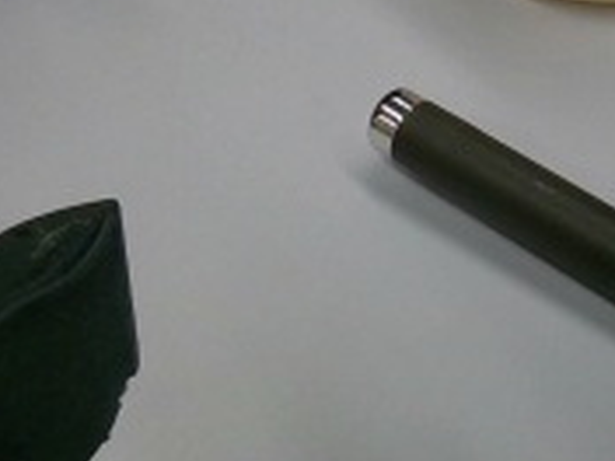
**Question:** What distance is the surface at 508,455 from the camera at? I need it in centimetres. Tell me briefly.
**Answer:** Approximately 15.8 cm.

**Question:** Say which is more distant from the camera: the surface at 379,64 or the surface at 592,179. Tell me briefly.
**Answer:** I'd go with the surface at 379,64.

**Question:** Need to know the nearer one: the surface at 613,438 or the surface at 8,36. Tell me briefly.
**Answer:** The surface at 613,438 is in front.

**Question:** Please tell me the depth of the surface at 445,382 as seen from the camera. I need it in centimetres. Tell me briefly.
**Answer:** It's about 17.0 cm away.

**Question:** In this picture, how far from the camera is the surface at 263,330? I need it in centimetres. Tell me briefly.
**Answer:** About 18.8 cm.

